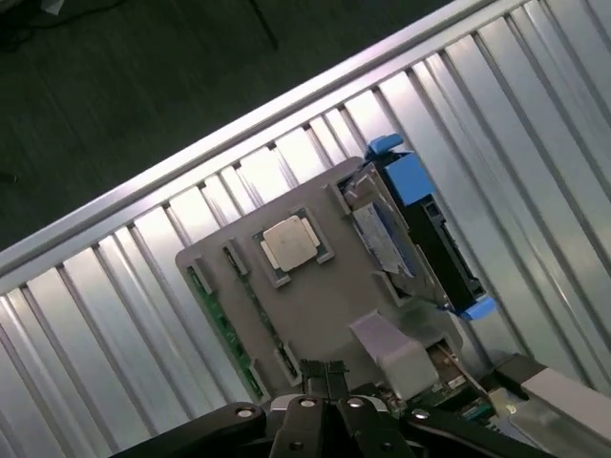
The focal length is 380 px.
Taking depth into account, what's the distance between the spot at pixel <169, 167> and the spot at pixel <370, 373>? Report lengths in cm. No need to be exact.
28
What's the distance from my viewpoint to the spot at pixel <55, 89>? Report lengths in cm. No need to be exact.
122
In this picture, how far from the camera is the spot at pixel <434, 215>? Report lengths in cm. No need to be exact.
22
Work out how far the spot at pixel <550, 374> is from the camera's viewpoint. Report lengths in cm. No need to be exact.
31
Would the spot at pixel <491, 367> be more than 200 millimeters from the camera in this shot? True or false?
True
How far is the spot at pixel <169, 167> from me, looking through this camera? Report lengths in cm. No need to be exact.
37
